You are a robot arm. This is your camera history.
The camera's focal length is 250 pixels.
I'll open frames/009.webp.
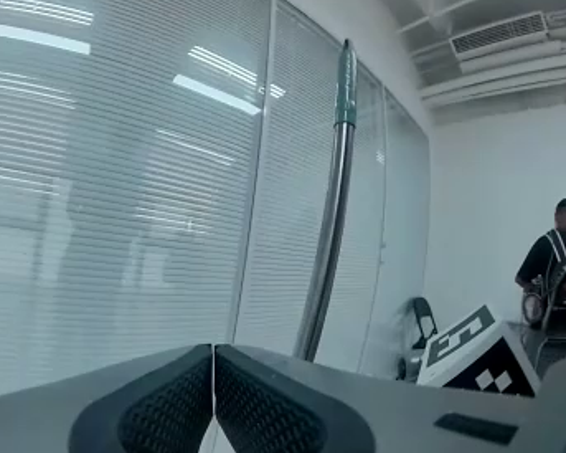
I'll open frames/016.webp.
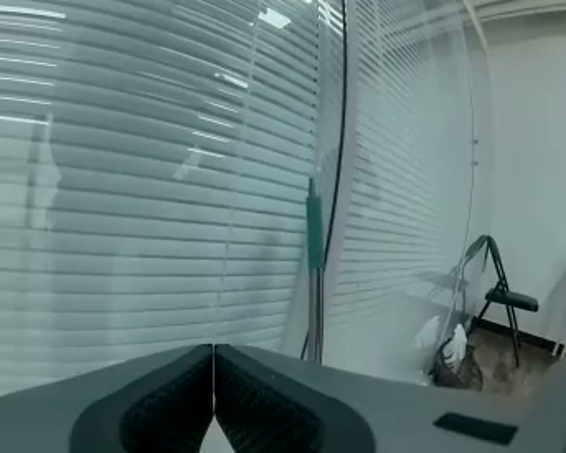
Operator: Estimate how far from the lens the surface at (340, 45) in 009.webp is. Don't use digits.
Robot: One thousand three hundred one millimetres
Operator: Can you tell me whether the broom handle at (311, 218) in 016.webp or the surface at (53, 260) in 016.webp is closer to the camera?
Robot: The surface at (53, 260) in 016.webp
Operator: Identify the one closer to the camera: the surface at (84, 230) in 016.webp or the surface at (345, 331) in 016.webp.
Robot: The surface at (84, 230) in 016.webp
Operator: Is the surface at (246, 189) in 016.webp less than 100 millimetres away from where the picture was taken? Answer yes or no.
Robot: No
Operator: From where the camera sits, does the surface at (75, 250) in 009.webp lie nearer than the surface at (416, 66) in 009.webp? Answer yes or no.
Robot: Yes
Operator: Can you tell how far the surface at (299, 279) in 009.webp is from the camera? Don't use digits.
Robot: One thousand fifty millimetres
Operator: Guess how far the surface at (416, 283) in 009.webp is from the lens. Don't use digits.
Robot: Two thousand seventy-eight millimetres
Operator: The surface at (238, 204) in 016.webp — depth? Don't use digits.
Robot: Two hundred eighty-seven millimetres
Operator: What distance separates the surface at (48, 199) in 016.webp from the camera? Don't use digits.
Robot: One hundred fifty-two millimetres
